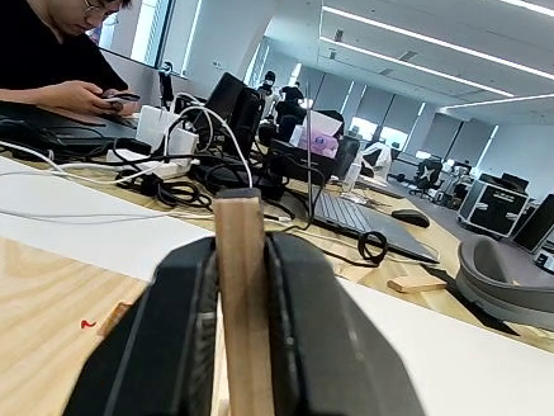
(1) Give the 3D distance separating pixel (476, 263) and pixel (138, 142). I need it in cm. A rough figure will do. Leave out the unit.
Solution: 57
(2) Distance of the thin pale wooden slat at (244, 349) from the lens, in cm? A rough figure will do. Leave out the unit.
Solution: 9
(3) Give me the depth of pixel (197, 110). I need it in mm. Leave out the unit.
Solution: 710
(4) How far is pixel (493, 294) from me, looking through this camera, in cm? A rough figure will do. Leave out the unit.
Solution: 52
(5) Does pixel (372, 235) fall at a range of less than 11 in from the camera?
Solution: No.
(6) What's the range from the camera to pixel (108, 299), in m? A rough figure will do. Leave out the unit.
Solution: 0.20
